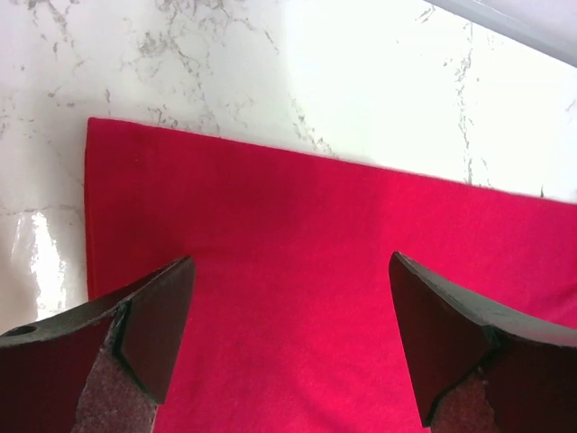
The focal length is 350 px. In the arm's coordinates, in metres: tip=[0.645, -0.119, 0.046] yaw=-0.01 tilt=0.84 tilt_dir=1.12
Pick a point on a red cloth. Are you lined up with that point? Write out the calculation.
Red cloth: at (291, 347)
Where the gripper would land if lowered straight down: (272, 251)
Gap right in the picture: about 0.012 m
Gap up in the picture: about -0.053 m
Picture right, in the arm's axes = (cos(yaw), sin(yaw)) = (cos(-0.01), sin(-0.01)) = (1.000, -0.010)
Picture up, in the arm's axes = (-sin(yaw), cos(yaw)) = (0.010, 1.000)
Move = gap right * picture right + gap up * picture up = 0.012 * (1.000, -0.010) + (-0.053) * (0.010, 1.000) = (0.011, -0.053) m
Target = tip + move = (0.645, -0.119) + (0.011, -0.053) = (0.656, -0.172) m
Length of the move = sqrt(0.011^2 + (-0.053)^2) = 0.054 m
Lined up (within 0.02 m)? 0.054 >= 0.02, so no
